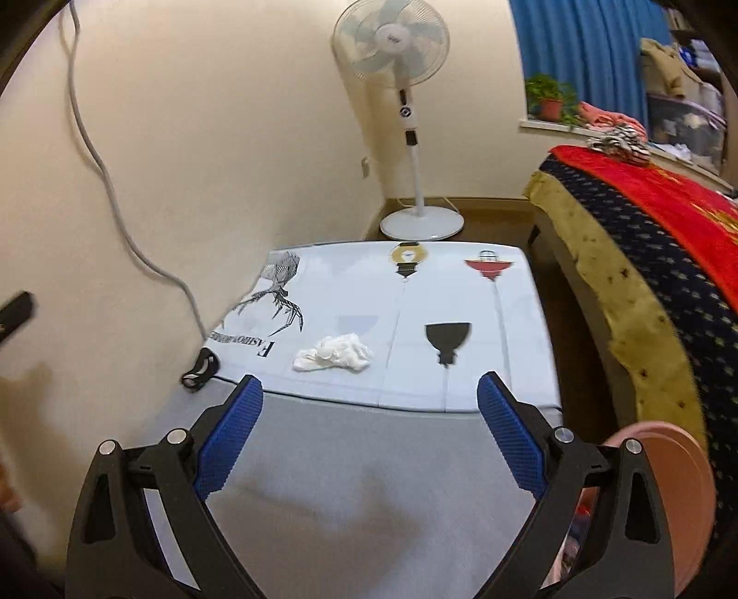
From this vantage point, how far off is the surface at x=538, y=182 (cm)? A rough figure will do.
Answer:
84
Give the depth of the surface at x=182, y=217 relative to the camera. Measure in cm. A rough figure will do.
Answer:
34
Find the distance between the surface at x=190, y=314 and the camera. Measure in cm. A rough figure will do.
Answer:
37
